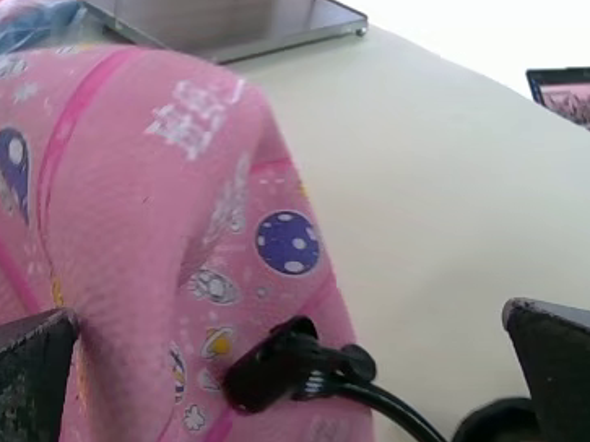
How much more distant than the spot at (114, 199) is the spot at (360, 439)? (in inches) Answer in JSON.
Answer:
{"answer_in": 3.1}
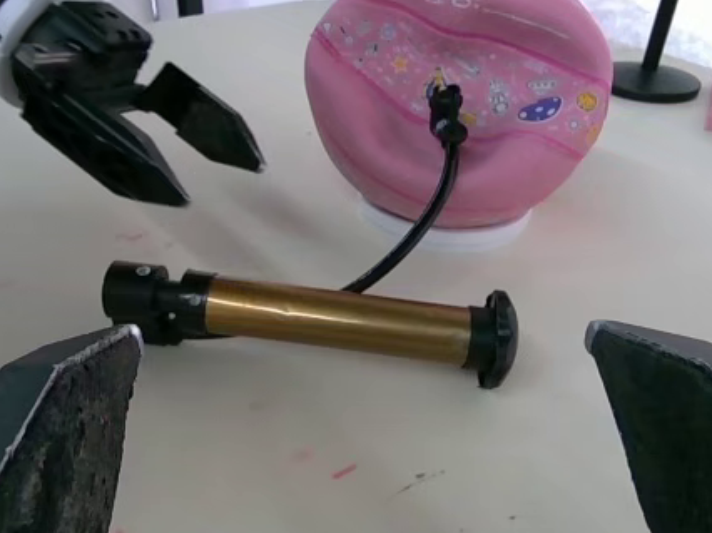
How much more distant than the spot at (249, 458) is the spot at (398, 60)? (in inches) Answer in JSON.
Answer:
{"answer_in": 5.1}
